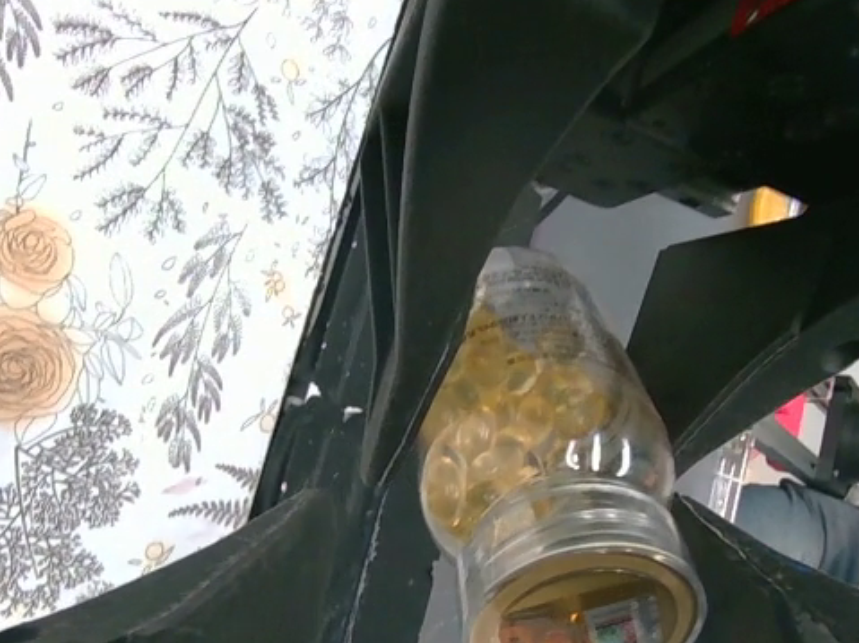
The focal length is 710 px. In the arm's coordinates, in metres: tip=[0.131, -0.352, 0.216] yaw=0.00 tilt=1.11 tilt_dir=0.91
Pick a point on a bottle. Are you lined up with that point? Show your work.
Bottle: pixel (546, 454)
Where the gripper would land if it went straight down: (112, 438)
Offset right in the image ≈ -0.015 m (measured in the arm's xy plane; from this camera angle, the point appears right of the landing spot)
Offset up in the image ≈ 0.015 m (measured in the arm's xy plane; from this camera angle, the point appears below the landing spot)
Image right, in the arm's axes = (cos(yaw), sin(yaw)) = (cos(0.00), sin(0.00)) = (1.000, 0.000)
Image up, in the arm's axes = (-sin(yaw), cos(yaw)) = (0.000, 1.000)
Move = offset right · image right + offset up · image up = -0.015 · (1.000, 0.000) + 0.015 · (0.000, 1.000) = (-0.015, 0.015) m
Goal = tip + move = (0.131, -0.352) + (-0.015, 0.015) = (0.116, -0.337) m
Length of the move = √((-0.015)² + 0.015²) = 0.021 m
Lined up (within 0.02 m)? 0.021 ≥ 0.02, so no
